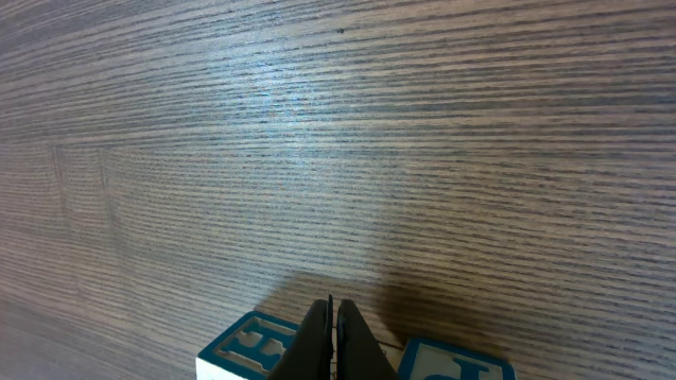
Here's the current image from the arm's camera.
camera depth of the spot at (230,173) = 12.4 centimeters
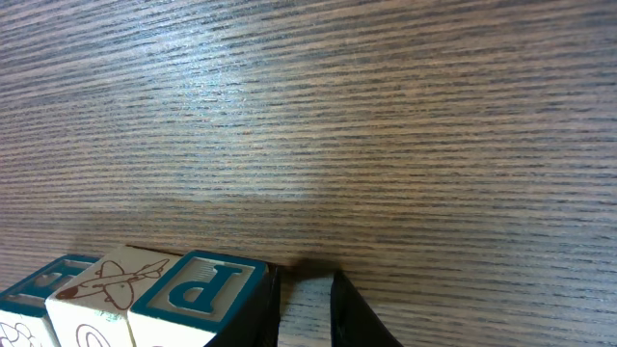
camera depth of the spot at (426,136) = 7.5 centimeters
